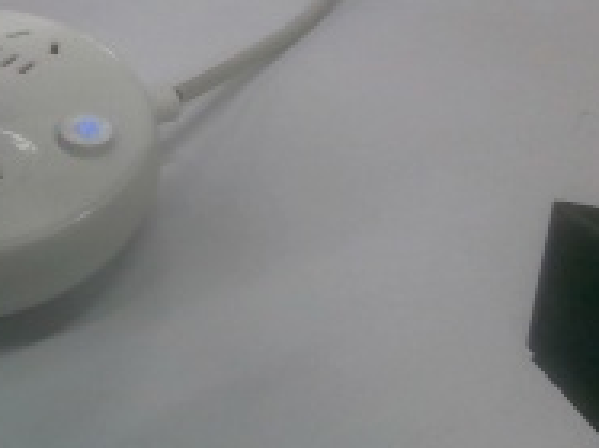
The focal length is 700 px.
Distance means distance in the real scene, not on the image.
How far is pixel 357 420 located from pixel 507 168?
13.1 centimetres

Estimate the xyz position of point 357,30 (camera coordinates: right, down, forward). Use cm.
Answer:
(2.5, -8.8, 31.9)

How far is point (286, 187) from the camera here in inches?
9.06

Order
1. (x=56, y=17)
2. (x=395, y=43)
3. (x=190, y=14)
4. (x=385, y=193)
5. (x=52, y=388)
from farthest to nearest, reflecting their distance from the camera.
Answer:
(x=395, y=43) > (x=190, y=14) > (x=56, y=17) > (x=385, y=193) > (x=52, y=388)

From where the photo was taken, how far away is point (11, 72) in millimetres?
190

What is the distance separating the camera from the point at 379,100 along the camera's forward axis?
0.28m

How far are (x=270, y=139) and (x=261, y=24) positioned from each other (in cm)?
8.1

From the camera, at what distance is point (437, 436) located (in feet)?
0.58

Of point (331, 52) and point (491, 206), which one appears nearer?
point (491, 206)

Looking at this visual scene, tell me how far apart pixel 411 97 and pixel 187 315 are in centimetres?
14.9

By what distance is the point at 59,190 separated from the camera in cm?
16.2

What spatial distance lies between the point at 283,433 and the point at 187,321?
37mm

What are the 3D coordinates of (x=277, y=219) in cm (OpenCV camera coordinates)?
(-0.8, -0.2, 21.8)

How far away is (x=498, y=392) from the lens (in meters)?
0.19

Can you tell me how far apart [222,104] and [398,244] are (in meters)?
0.08

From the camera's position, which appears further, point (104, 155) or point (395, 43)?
point (395, 43)

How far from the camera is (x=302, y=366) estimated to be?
18.1cm

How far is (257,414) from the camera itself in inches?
6.62

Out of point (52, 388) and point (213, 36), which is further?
point (213, 36)

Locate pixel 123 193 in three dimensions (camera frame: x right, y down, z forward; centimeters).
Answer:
(-4.5, -0.8, 17.2)

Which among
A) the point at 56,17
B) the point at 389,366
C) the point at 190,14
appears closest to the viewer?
the point at 389,366

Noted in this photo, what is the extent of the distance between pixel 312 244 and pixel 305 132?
0.184 feet

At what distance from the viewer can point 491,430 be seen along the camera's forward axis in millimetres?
184
